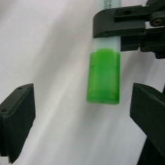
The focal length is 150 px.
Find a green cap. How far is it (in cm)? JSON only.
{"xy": [103, 76], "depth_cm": 11.4}
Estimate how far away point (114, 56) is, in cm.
11.7
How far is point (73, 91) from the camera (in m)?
0.193
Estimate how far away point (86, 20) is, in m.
0.218
